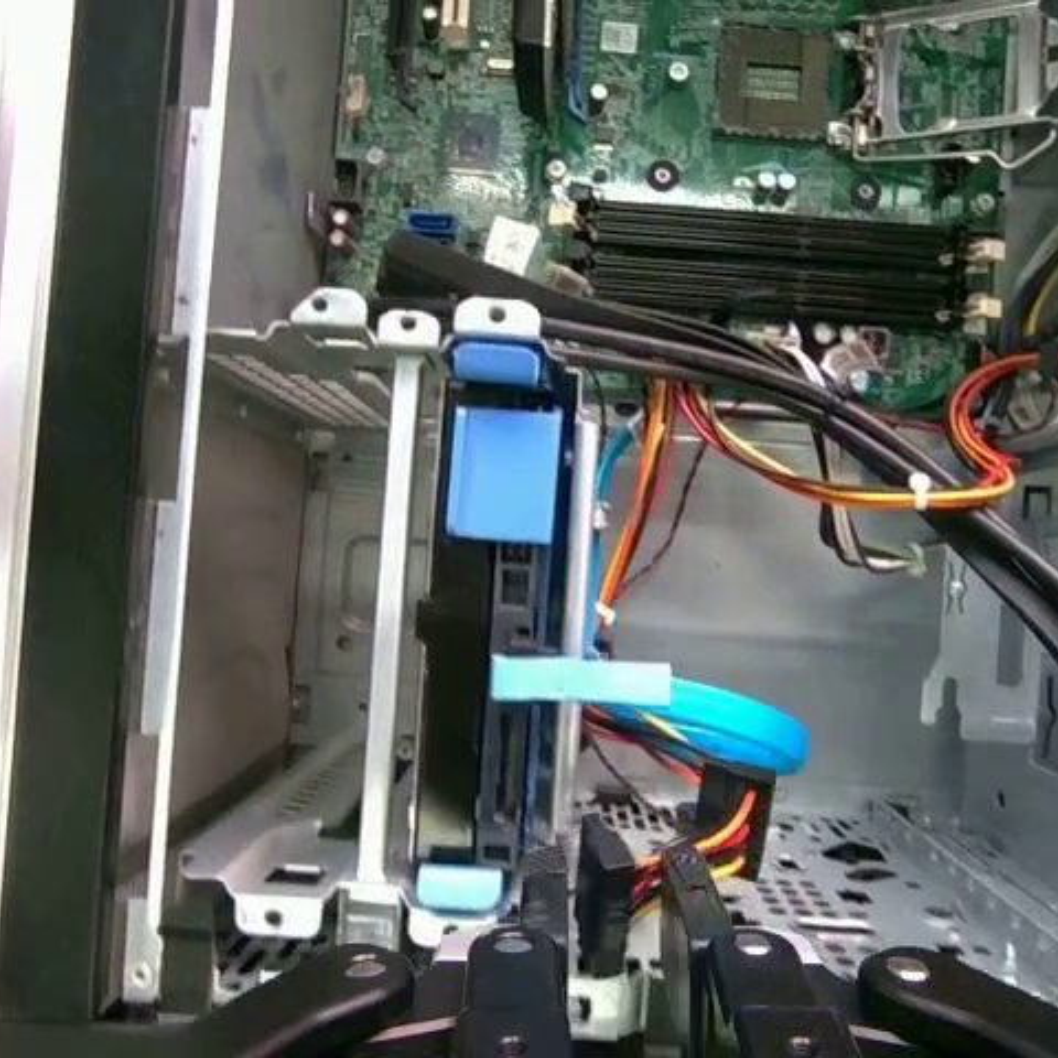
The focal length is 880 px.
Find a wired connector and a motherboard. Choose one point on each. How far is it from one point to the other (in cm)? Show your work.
Wired connector: at (708, 829), depth ≈ 19.2 cm
Motherboard: at (741, 131), depth ≈ 31.9 cm
Gap in the image plane ≈ 21.7 cm
Depth gap = 31.9 − 19.2 = 12.7 cm
Straight-line distance = √(gap in the image plane² + depth gap²) = √(21.7² + 12.7²) = 25.1 cm
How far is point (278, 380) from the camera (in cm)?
23.1
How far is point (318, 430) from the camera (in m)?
0.331
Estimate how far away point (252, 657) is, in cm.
27.2
